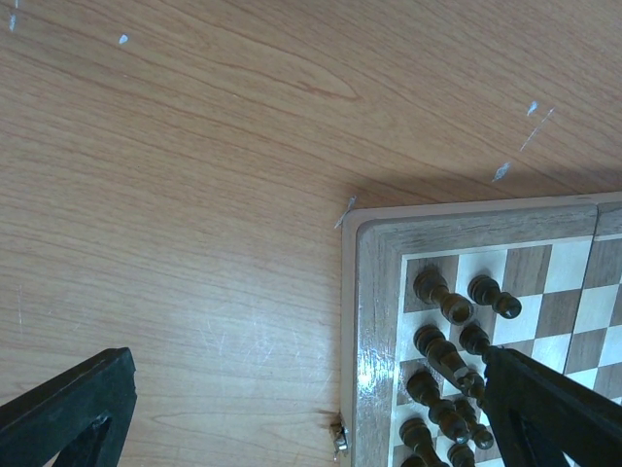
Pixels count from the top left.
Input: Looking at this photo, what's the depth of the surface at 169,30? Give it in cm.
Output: It's 16.2 cm away.
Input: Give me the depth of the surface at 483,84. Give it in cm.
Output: 20.2 cm or so.
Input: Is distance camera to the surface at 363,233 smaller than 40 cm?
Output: yes
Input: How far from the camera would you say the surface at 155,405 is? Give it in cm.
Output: It's roughly 21.0 cm from the lens.
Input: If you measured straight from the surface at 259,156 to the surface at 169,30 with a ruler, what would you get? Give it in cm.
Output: 6.6 cm or so.
